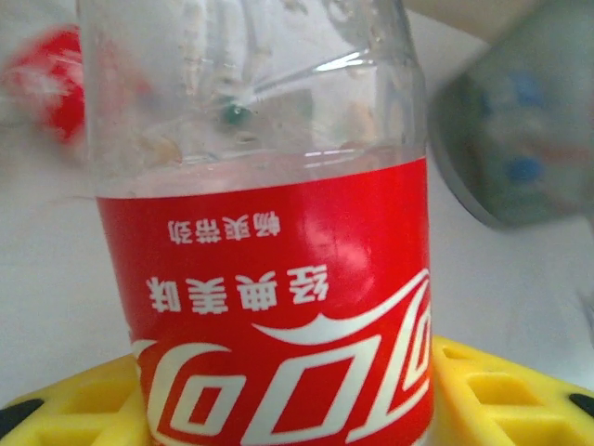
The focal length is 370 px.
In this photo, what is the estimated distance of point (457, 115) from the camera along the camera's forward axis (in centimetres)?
39.7

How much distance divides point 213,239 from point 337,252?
0.054 ft

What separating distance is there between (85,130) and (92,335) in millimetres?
114

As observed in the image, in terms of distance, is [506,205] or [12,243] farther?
[506,205]

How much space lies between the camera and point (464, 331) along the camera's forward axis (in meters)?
0.355

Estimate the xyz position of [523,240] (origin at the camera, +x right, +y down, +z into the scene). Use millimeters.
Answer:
(288, 22, 460)

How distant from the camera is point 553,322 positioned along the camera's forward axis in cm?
43.5

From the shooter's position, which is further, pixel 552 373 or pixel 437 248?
pixel 552 373

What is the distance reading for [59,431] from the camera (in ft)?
0.192

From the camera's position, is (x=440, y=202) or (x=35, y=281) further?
(x=440, y=202)

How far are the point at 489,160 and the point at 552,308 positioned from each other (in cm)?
22.0

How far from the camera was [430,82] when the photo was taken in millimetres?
466

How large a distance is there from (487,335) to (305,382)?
38.6 centimetres

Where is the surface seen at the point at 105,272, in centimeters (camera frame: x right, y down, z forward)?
(-11.6, 3.0, 21.9)

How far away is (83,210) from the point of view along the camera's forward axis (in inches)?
8.81

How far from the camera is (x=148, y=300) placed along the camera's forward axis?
0.054 meters

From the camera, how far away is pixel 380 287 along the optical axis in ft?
0.172

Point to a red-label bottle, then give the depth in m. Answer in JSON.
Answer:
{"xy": [278, 307], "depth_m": 0.048}
